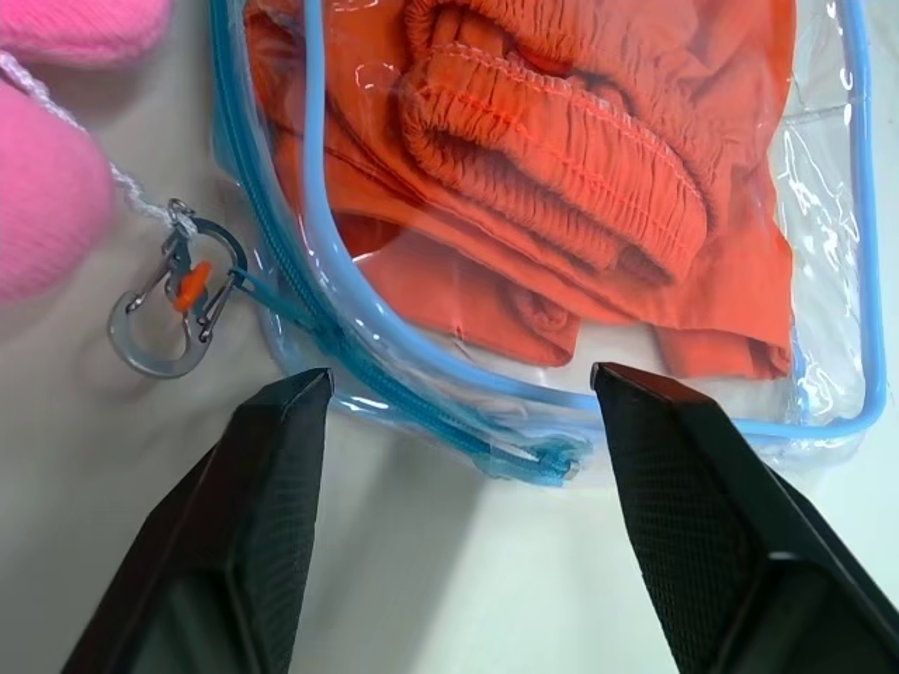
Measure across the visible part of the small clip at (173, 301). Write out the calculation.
Physical span ≈ 2.9 cm
Endpoints: (138, 369), (216, 223)
Span in the image = √((216 − 138)² + (369 − 223)²) = 166 px
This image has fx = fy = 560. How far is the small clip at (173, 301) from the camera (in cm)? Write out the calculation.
Distance from the camera = focal length × physical span / span in the image = 560 × 2.9 / 166 = 9.8 cm
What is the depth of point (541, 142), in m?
0.11
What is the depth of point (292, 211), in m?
0.10
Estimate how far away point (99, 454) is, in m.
0.09
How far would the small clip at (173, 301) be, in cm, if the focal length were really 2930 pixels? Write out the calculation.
Distance from the camera = focal length × physical span / span in the image = 2930 × 2.9 / 166 = 51.2 cm
